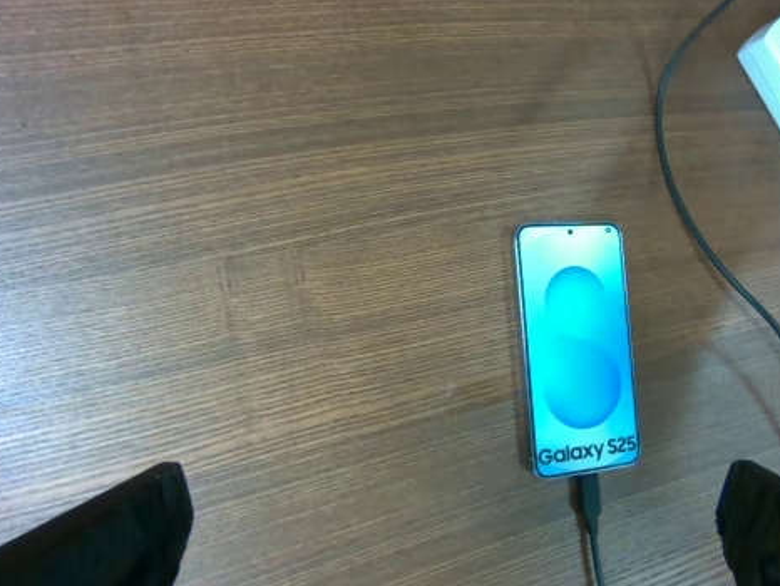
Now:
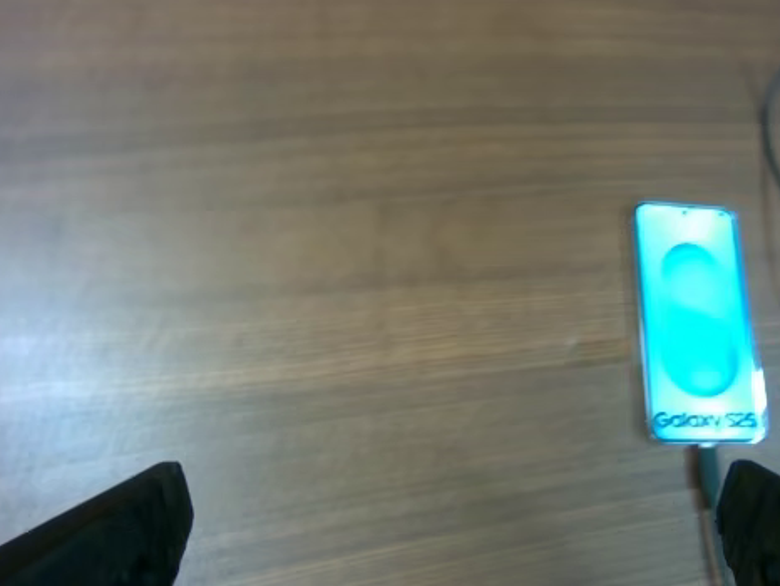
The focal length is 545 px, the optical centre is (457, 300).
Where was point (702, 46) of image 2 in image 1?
[591, 22]
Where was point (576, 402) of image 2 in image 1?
[459, 449]
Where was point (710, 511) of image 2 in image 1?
[590, 533]
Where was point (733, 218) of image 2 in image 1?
[620, 233]
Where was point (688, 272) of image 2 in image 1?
[572, 297]
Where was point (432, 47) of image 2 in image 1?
[273, 45]
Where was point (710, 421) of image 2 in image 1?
[592, 450]
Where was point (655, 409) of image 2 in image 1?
[539, 446]
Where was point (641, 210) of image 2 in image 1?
[525, 233]
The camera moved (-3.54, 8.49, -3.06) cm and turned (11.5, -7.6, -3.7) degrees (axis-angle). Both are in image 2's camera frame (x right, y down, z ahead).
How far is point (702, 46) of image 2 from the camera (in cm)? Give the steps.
Match in image 1: (591, 22)
Lens distortion: small
Without the rotation = (591, 22) rotated by (-11.5, 7.6, 3.7) degrees = (671, 151)
Parallax in y = 151 - 46 = 105 px
Pixels from centre = 151 - 300 = -149 px
Depth = (focal length × move down - pixels from centre × move ahead) / parallax = (545 × 8.49 - (-149) × (-3.06)) / 105 = (4627.05 - 455.94) / 105 = 4171.11 / 105 = 39.7 cm
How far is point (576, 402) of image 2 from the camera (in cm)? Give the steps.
Match in image 1: (459, 449)
Lens distortion: small
Without the rotation = (459, 449) rotated by (-11.5, 7.6, 3.7) degrees = (521, 579)
Parallax in y = 579 - 402 = 177 px
Pixels from centre = 579 - 300 = 279 px
Depth = (focal length × move down - pixels from centre × move ahead) / parallax = (545 × 8.49 - 279 × (-3.06)) / 177 = (4627.05 - (-853.74)) / 177 = 5480.79 / 177 = 31.0 cm
